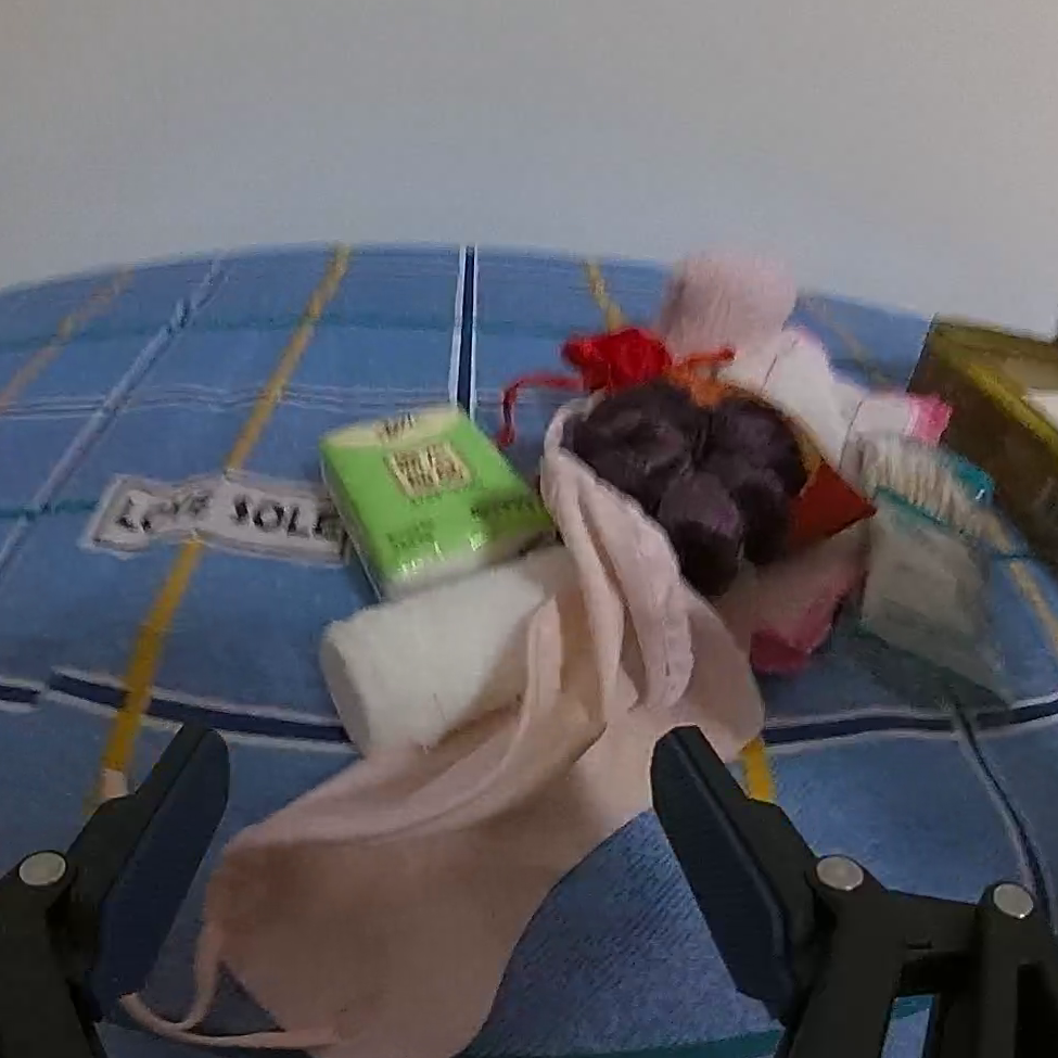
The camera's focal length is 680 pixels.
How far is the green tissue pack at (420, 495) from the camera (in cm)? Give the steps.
Real span ~ 5.1 cm
Endpoints: (345, 523), (510, 463)
Span in pixels = sqrt((510 - 345)**2 + (523 - 463)**2) = 176 px
Distance from the camera = focal length * real span / span in pixels = 680 * 5.1 / 176 = 19.7 cm
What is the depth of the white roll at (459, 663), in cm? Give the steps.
Real span ~ 3.0 cm
Endpoints: (432, 585), (477, 711)
Span in pixels = sqrt((477 - 432)**2 + (711 - 585)**2) = 134 px
Distance from the camera = focal length * real span / span in pixels = 680 * 3.0 / 134 = 15.2 cm
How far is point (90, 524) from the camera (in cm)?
21.3
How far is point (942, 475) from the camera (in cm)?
20.7
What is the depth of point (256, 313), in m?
0.340
